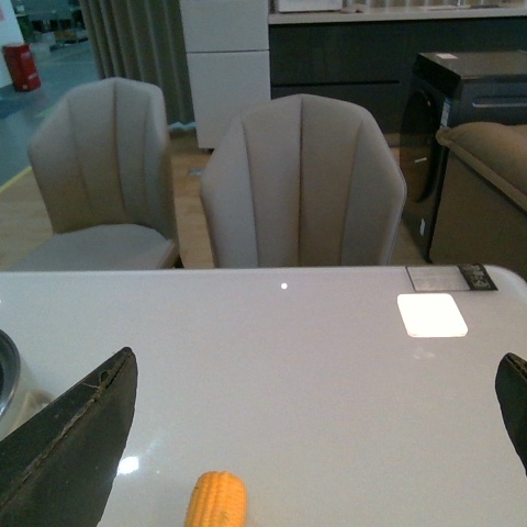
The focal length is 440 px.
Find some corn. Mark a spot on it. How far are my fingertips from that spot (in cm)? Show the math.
Where the fingertips would meet: pixel (314, 367), depth ≈ 10.0 cm
Corn: pixel (216, 500), depth ≈ 36.9 cm
Forward = object depth - fingertip depth = 36.9 - 10.0 = 26.9 cm
Right of the fingertips ≈ -6.2 cm
Down from the fingertips ≈ 17.4 cm
Straight-line distance = √(forward² + right² + down²) = √(26.9² + (-6.2)² + 17.4²) = 32.6 cm
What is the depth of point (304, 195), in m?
1.08
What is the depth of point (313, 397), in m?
0.55
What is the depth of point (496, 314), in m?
0.68
